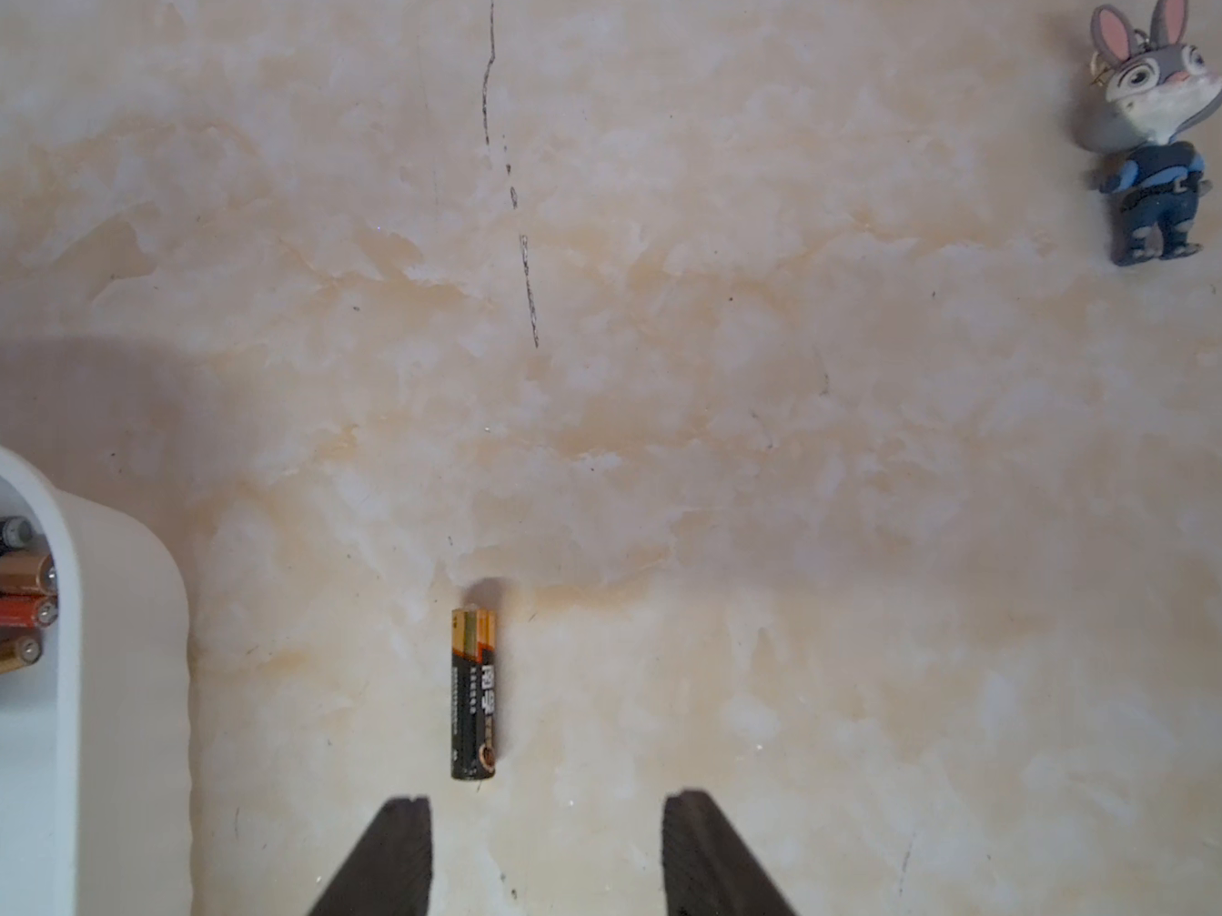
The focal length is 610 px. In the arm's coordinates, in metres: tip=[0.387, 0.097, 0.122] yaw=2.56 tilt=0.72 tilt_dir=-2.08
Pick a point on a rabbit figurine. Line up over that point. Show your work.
Rabbit figurine: at (1154, 120)
Spot straight below the gripper: (562, 751)
Gap right in the picture ≈ 0.197 m
Gap up in the picture ≈ 0.192 m
Picture right, in the arm's axes = (cos(yaw), sin(yaw)) = (cos(2.56), sin(2.56)) = (-0.836, 0.549)
Picture up, in the arm's axes = (-sin(yaw), cos(yaw)) = (-0.549, -0.836)
Move = gap right × picture right + gap up × picture up = 0.197 × (-0.836, 0.549) + 0.192 × (-0.549, -0.836) = (-0.270, -0.052) m
Target = tip + move = (0.387, 0.097) + (-0.270, -0.052) = (0.117, 0.045) m
Distance to move = √((-0.270)² + (-0.052)²) = 0.275 m
Lined up already (within 0.02 m)? 0.275 ≥ 0.02, so no
